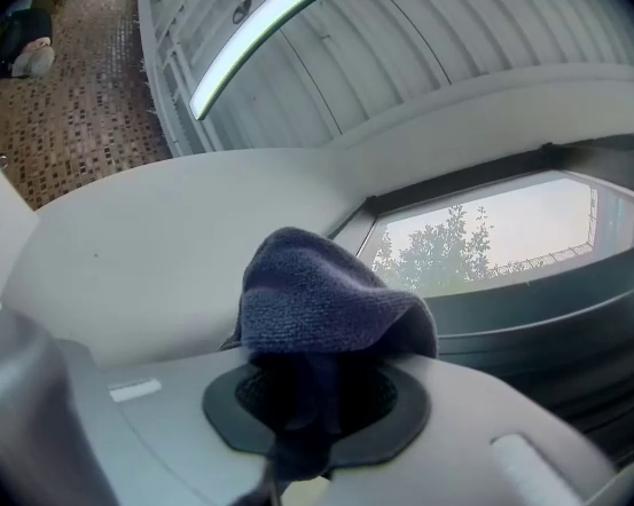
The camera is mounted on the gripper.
Prompt: please estimate depth for pixel (342, 275)
[cm]
Response: 8.1cm.

Prompt: Between pixel (330, 150) and pixel (171, 229), which is at greater depth?
Response: Pixel (330, 150).

Prompt: For pixel (349, 176) and pixel (231, 333), which is farther from the camera?
Response: Pixel (349, 176).

Prompt: Need the farther of pixel (200, 145) and pixel (308, 132) from the camera.
Response: Pixel (200, 145).

Prompt: Now find how far pixel (231, 333) is from pixel (308, 132). [cm]
Response: 131.3cm.

